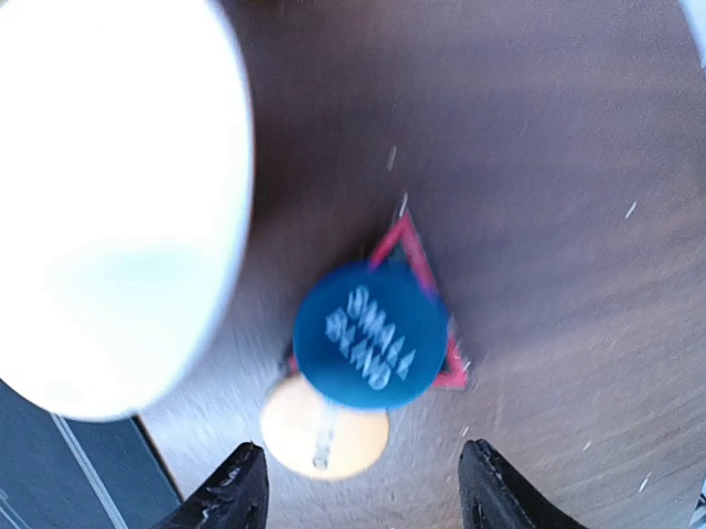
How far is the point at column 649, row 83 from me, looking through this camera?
It's roughly 0.115 metres from the lens.
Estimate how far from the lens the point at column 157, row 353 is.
Roughly 0.070 metres.
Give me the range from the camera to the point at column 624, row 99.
Around 0.116 metres.
